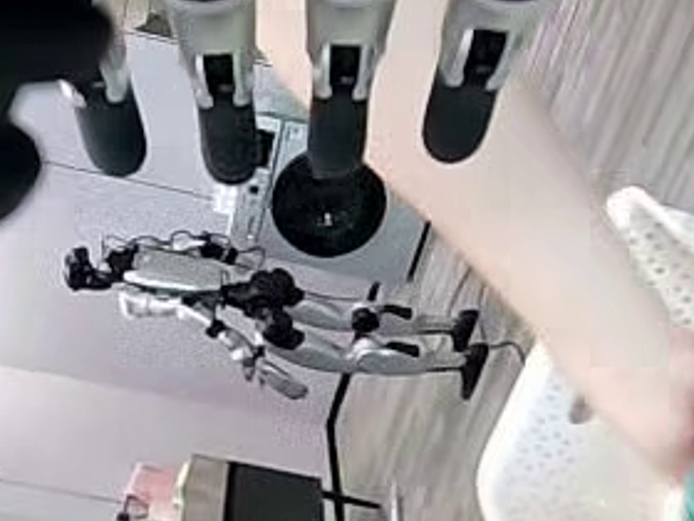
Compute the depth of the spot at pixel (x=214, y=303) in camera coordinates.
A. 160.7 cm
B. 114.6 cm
A. 160.7 cm
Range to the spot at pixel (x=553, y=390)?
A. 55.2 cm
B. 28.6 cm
A. 55.2 cm
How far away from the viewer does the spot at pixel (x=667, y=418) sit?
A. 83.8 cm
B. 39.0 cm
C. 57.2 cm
B. 39.0 cm
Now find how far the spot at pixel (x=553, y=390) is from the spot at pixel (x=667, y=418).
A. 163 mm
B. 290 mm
A. 163 mm
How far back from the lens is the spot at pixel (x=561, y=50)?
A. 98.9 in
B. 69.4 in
B. 69.4 in
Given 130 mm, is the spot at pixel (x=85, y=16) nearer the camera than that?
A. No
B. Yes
B. Yes
